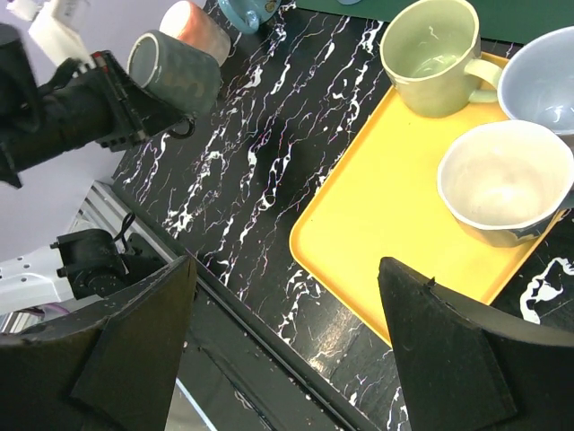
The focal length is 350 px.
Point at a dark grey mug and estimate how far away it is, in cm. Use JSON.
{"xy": [182, 75], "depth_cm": 42.3}
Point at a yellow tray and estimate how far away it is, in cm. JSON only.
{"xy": [378, 206], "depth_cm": 40.4}
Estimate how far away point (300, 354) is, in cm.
41.4
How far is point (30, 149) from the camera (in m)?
0.315
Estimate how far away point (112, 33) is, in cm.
62.6
